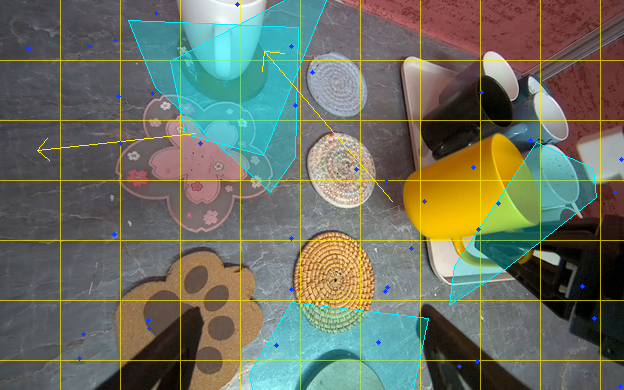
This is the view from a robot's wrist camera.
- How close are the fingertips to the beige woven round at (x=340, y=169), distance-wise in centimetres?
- 23.3 centimetres.
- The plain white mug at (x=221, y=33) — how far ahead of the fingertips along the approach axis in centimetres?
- 16.3 centimetres.
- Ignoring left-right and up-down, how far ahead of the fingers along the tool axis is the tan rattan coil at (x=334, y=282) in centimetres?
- 13.2 centimetres.
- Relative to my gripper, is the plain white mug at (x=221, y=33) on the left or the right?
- Left.
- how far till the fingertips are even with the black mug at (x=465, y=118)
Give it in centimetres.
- 26.7 centimetres.
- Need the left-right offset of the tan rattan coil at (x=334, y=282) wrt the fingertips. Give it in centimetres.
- Right 3.2 centimetres.
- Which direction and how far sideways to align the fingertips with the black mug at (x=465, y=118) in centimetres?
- Right 23.1 centimetres.
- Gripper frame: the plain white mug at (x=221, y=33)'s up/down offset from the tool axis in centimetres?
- Up 11.7 centimetres.
